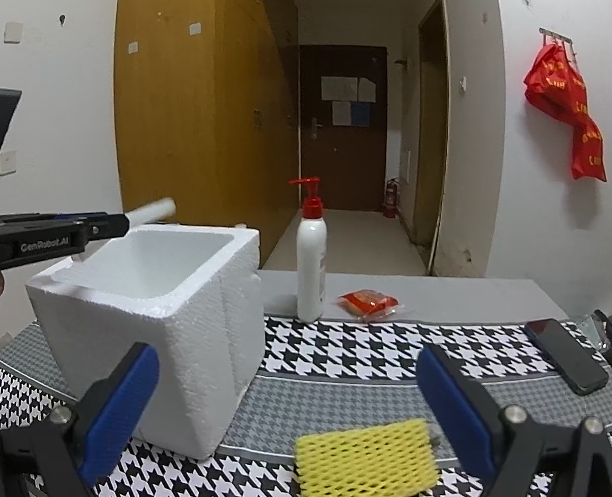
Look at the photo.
The distance between the lens and the spot at (x=113, y=363) is 192 millimeters.
In this image, the depth of the spot at (x=416, y=342) is roughly 384 millimeters.
The spot at (x=209, y=44) is at a depth of 1155 millimeters.
